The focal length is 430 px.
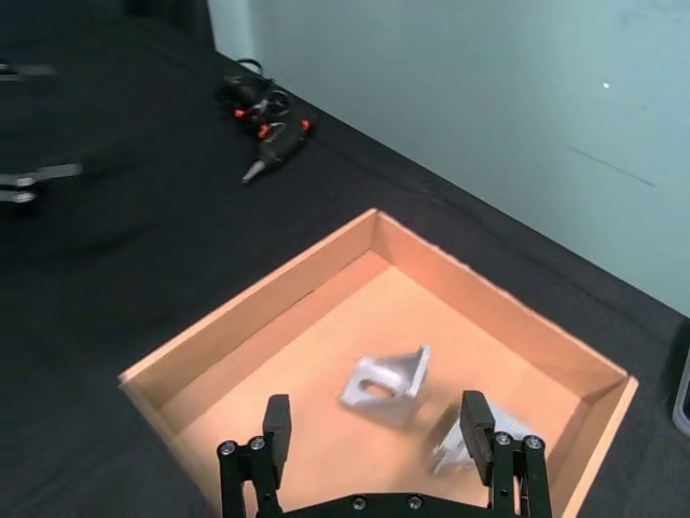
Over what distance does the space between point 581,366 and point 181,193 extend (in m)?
0.337

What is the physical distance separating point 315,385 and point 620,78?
20.36 inches

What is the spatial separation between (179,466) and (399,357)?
0.441ft

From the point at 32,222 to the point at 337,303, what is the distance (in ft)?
0.833

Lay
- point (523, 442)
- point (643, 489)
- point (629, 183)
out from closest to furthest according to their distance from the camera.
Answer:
point (523, 442) → point (643, 489) → point (629, 183)

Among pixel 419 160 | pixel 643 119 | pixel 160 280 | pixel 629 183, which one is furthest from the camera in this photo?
pixel 419 160

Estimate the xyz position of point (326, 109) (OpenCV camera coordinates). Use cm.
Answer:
(-3.8, -32.1, 90.5)

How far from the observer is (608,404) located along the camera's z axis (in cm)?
24.1

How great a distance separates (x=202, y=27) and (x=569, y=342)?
0.874 metres

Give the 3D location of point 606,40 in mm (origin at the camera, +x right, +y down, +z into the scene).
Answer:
(309, -259, 495)

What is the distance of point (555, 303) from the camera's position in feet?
1.071

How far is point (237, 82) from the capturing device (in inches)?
17.03

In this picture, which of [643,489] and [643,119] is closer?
[643,489]

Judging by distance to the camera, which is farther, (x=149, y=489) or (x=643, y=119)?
(x=643, y=119)

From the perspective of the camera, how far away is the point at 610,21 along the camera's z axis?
484 millimetres

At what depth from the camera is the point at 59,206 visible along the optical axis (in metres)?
0.352

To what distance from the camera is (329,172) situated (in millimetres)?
416

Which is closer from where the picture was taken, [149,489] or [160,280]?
[149,489]

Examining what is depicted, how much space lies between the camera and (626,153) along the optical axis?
54.0 cm

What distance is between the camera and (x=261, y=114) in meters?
0.411

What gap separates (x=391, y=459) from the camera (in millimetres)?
235

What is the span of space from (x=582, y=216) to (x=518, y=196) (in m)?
0.102

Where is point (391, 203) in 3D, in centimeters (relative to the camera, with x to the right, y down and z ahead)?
(4.4, -5.2, 39.1)
